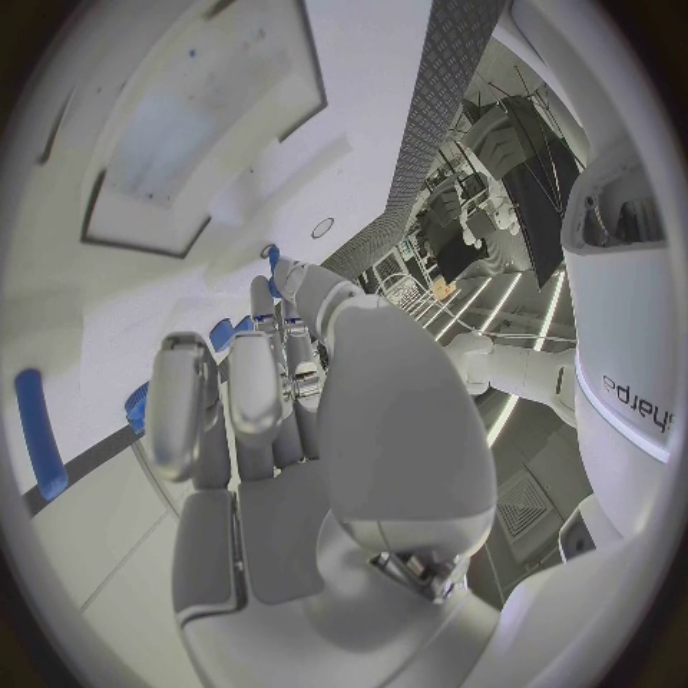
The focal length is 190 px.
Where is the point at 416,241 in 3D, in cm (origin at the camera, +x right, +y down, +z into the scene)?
(131.5, -135.5, 290.4)

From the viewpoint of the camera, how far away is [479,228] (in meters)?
1.911

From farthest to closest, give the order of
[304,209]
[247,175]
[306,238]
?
[306,238]
[304,209]
[247,175]

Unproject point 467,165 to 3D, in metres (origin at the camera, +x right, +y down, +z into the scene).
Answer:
(1.446, -1.576, 1.500)

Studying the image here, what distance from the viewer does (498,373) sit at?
1.142ft

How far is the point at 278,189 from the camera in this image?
0.264 ft

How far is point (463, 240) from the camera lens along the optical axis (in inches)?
100.68

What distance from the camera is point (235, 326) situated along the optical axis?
191mm

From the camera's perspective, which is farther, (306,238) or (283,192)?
(306,238)

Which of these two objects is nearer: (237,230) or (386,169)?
(237,230)

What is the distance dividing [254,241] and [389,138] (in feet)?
0.325

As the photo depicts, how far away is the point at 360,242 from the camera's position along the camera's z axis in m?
0.292

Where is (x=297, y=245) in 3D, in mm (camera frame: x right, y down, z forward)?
(-33, -63, 147)

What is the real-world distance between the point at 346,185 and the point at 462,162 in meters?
2.534

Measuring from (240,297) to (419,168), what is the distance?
0.218 metres

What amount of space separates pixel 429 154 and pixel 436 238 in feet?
9.784

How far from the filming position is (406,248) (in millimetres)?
2952

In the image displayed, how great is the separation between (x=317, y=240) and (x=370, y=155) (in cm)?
7.7

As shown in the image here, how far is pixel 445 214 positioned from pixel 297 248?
219.4 centimetres

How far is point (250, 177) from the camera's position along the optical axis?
6.2 cm

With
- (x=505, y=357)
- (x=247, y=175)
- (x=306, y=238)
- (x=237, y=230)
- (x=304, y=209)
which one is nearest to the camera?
(x=247, y=175)

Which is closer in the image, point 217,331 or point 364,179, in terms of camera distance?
point 364,179

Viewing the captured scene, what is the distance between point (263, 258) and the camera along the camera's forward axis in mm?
128
